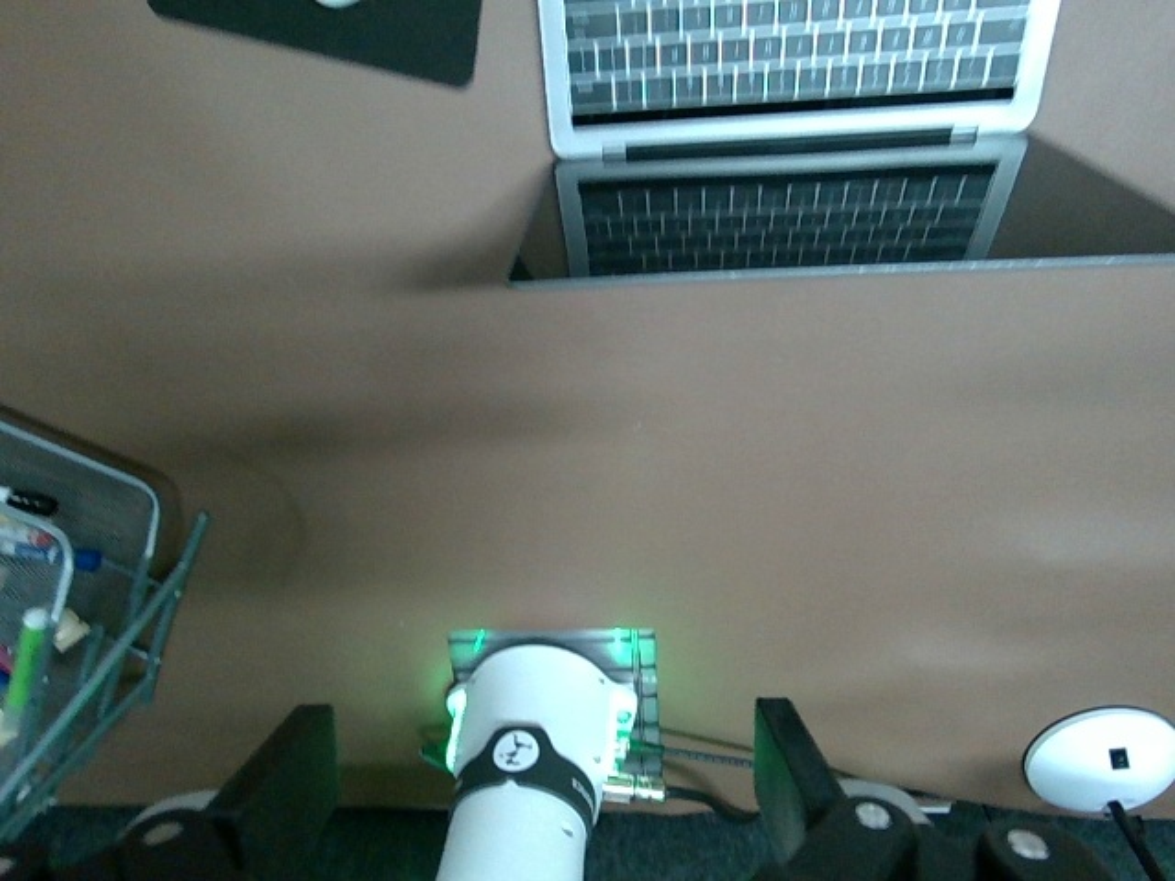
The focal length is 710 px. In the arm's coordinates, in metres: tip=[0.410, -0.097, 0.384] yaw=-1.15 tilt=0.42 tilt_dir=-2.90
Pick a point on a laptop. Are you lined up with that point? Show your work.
Laptop: pixel (753, 136)
Where the gripper would land: (618, 275)
Gap right in the picture: about 0.087 m
Gap up in the picture: about 0.089 m
Picture right, in the arm's axes = (cos(yaw), sin(yaw)) = (cos(-1.15), sin(-1.15)) = (0.408, -0.913)
Picture up, in the arm's axes = (-sin(yaw), cos(yaw)) = (0.913, 0.408)
Move = gap right * picture right + gap up * picture up = 0.087 * (0.408, -0.913) + 0.089 * (0.913, 0.408) = (0.117, -0.043) m
Target = tip + move = (0.410, -0.097) + (0.117, -0.043) = (0.527, -0.140) m
Length of the move = sqrt(0.117^2 + (-0.043)^2) = 0.125 m
Lined up (within 0.02 m)? 0.125 >= 0.02, so no
